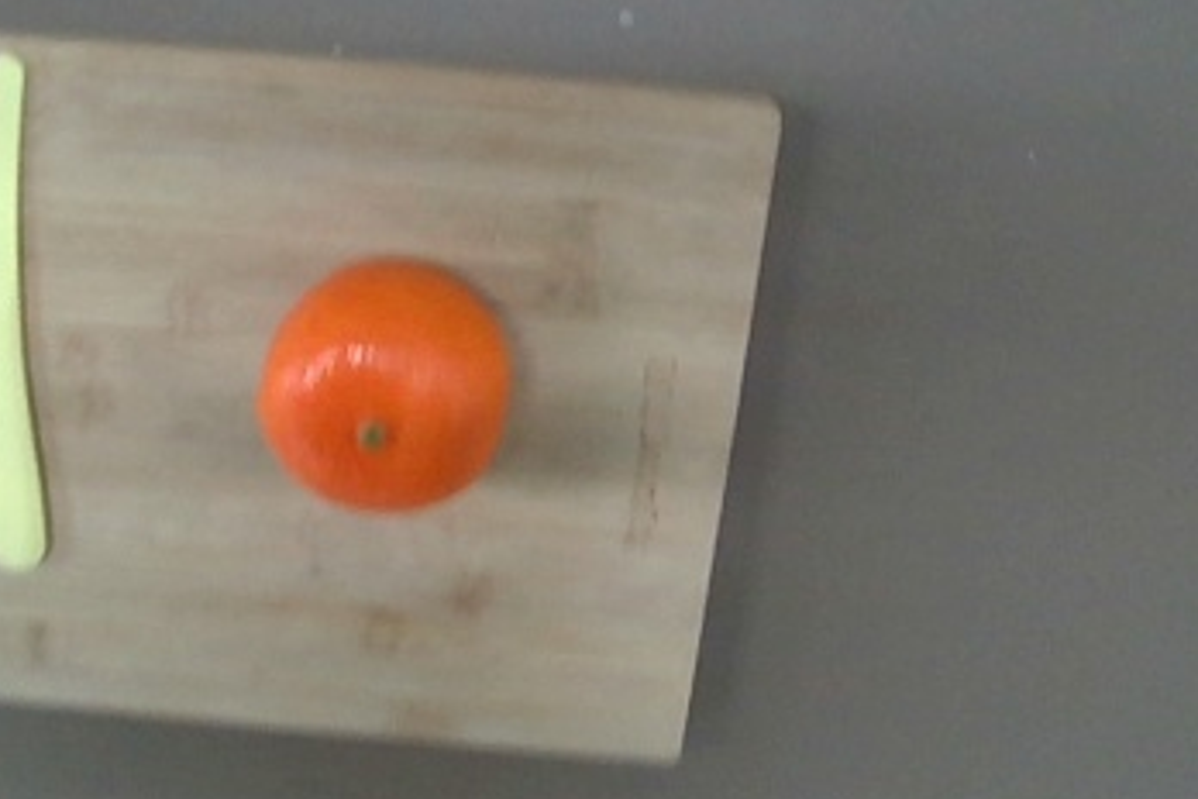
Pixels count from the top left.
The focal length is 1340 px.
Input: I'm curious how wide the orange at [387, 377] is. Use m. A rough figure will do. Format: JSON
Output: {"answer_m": 0.07}
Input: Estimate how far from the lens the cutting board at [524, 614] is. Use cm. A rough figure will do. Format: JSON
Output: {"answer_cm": 46}
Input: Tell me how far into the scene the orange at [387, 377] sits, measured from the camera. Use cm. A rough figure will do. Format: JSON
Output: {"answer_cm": 38}
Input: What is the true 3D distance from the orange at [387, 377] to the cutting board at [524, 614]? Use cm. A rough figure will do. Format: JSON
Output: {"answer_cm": 13}
